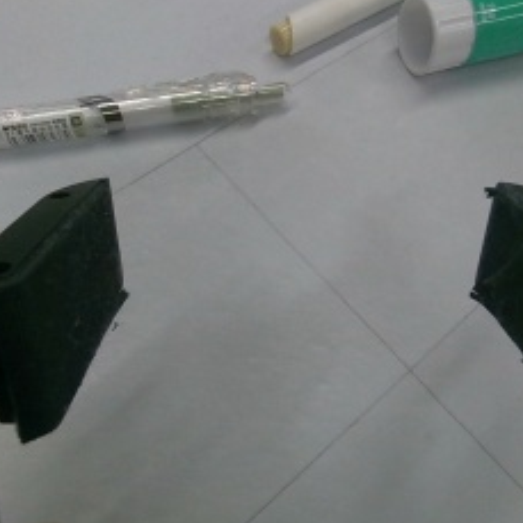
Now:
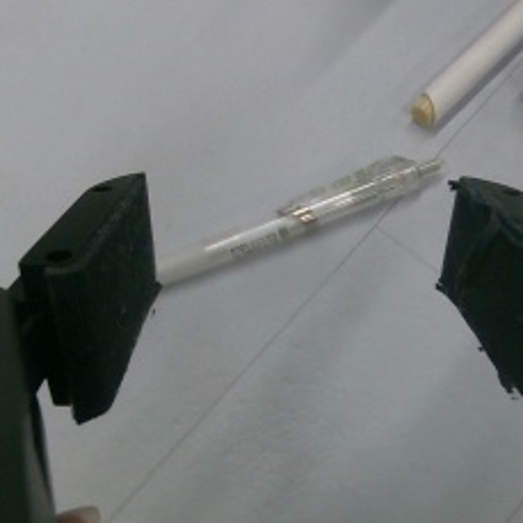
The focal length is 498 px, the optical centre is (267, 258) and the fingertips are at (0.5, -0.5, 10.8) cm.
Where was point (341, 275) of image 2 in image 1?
[141, 186]
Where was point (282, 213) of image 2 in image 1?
[85, 102]
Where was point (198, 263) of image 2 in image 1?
out of view
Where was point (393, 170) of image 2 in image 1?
[228, 82]
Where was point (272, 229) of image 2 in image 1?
[63, 115]
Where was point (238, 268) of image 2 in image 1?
[17, 159]
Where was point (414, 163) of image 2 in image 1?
[253, 80]
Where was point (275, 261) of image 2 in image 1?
[66, 159]
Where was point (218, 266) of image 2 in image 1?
out of view
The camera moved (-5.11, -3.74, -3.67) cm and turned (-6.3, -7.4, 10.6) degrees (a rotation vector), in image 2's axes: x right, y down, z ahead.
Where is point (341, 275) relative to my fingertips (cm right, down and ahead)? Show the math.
Match in image 1: (141, 186)
Lens distortion: small
Corrected for the turn = (141, 186) rotated by (6.3, 7.4, -10.6) degrees = (190, 150)
Disparity in x = 190 - 341 = -151 px
Pixels from centre = 190 - 267 = -77 px
Depth = (focal length · move right - pixels from centre · move ahead) / disparity = (498 · (-5.11) - (-77) · (-3.67)) / (-151) = (-2544.78 - 282.59) / (-151) = -2827.37 / (-151) = 18.7 cm
Right of the camera = (x - centre x) · depth / focal length = (341 - 267) · 18.7 / 498 = 2.8 cm
Down from the camera = (y - centre y) · depth / focal length = (275 - 258) · 18.7 / 498 = 0.6 cm
Offset = (right, down, depth) - fingertips = (2.8, 0.6, 18.7) - (0.5, -0.5, 10.8) = (2.3, 1.1, 7.9) cm
Is that point where the fingertips would close? no
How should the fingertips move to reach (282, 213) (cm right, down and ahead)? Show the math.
Match in image 1: (85, 102)
Lens distortion: small
Corrected for the turn = (85, 102) rotated by (6.3, 7.4, -10.6) degrees = (119, 79)
Disparity in x = 119 - 282 = -163 px
Pixels from centre = 119 - 267 = -148 px
Depth = (focal length · move right - pixels from centre · move ahead) / disparity = (498 · (-5.11) - (-148) · (-3.67)) / (-163) = (-2544.78 - 543.16) / (-163) = -3087.94 / (-163) = 18.9 cm
Right of the camera = (x - centre x) · depth / focal length = (282 - 267) · 18.9 / 498 = 0.6 cm
Down from the camera = (y - centre y) · depth / focal length = (213 - 258) · 18.9 / 498 = -1.7 cm
Offset = (right, down, depth) - fingertips = (0.6, -1.7, 18.9) - (0.5, -0.5, 10.8) = (0.1, -1.2, 8.1) cm
Is that point where the fingertips would close? no
